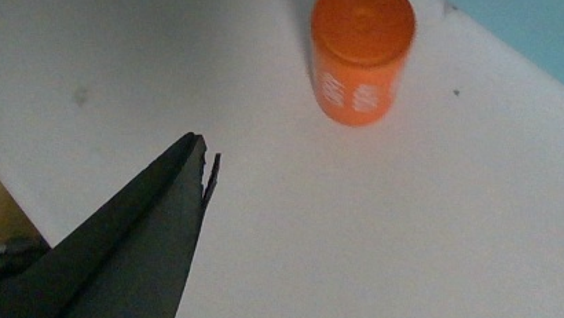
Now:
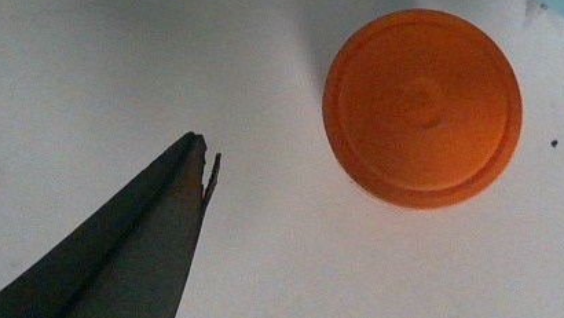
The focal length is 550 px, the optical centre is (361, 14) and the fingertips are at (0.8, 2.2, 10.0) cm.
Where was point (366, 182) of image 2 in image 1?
[329, 56]
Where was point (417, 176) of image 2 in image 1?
[358, 54]
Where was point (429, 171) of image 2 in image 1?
[364, 52]
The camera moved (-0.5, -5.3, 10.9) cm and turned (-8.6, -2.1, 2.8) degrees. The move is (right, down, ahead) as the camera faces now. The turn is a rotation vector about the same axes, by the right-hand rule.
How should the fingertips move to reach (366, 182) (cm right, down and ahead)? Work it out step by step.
Match in image 1: (329, 56)
Lens distortion: small
With the camera's turn undone = (329, 56) rotated by (8.6, 2.1, -2.8) degrees = (349, -26)
Parallax in y = -26 - 182 = -208 px
Pixels from centre = -26 - 14 = -40 px
Depth = (focal length · move down - pixels from centre · move ahead) / parallax = (550 · (-5.3) - (-40) · 10.9) / (-208) = (-2915 - (-436)) / (-208) = -2479 / (-208) = 11.9 cm
Right of the camera = (x - centre x) · depth / focal length = (366 - 361) · 11.9 / 550 = 0.1 cm
Down from the camera = (y - centre y) · depth / focal length = (182 - 14) · 11.9 / 550 = 3.6 cm
Offset = (right, down, depth) - fingertips = (0.1, 3.6, 11.9) - (0.8, 2.2, 10.0) = (-0.7, 1.4, 1.9) cm
Is that point where the fingertips would close? no
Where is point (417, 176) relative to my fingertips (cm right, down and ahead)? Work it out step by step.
Match in image 1: (358, 54)
Lens distortion: small
With the camera's turn undone = (358, 54) rotated by (8.6, 2.1, -2.8) degrees = (378, -29)
Parallax in y = -29 - 176 = -205 px
Pixels from centre = -29 - 14 = -43 px
Depth = (focal length · move down - pixels from centre · move ahead) / parallax = (550 · (-5.3) - (-43) · 10.9) / (-205) = (-2915 - (-468.7)) / (-205) = -2446.3 / (-205) = 11.9 cm
Right of the camera = (x - centre x) · depth / focal length = (417 - 361) · 11.9 / 550 = 1.2 cm
Down from the camera = (y - centre y) · depth / focal length = (176 - 14) · 11.9 / 550 = 3.5 cm
Offset = (right, down, depth) - fingertips = (1.2, 3.5, 11.9) - (0.8, 2.2, 10.0) = (0.4, 1.3, 1.9) cm
Is that point where the fingertips would close? no
